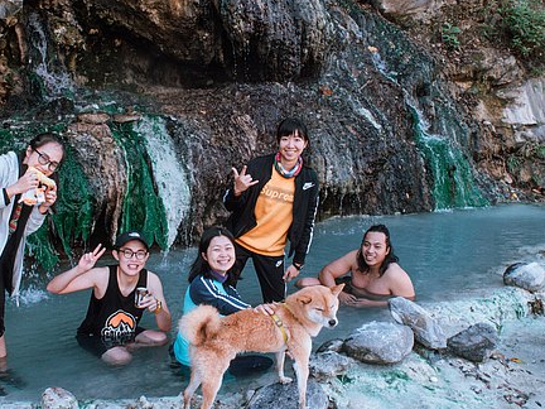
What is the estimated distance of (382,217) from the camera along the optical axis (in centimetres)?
840

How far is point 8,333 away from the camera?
4.12 m

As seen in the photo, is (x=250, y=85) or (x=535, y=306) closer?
(x=535, y=306)

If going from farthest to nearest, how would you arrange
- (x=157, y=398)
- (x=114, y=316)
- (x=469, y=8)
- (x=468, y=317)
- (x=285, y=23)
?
(x=469, y=8), (x=285, y=23), (x=468, y=317), (x=114, y=316), (x=157, y=398)

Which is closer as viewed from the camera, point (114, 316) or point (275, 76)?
point (114, 316)

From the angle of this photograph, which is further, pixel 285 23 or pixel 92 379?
pixel 285 23

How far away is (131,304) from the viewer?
366 centimetres

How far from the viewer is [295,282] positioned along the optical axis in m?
5.46

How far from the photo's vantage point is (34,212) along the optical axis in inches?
126

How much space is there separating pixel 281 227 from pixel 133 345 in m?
1.22

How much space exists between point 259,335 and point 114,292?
3.92ft

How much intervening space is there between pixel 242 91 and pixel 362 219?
7.98ft

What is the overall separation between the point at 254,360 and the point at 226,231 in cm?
79

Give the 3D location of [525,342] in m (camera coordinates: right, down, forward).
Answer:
(1.69, 0.92, 4.16)

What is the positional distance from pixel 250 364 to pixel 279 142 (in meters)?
1.36

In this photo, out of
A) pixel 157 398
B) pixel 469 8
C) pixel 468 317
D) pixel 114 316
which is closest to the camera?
pixel 157 398

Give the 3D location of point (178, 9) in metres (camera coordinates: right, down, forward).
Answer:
(-1.21, -2.51, 7.18)

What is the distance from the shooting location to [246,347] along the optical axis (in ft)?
9.27

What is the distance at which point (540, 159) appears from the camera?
35.4ft

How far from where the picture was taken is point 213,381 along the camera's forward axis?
105 inches

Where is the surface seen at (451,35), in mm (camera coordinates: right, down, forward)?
(3288, -3143, 10849)

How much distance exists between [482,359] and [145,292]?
209cm

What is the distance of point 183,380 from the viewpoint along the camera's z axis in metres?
3.37
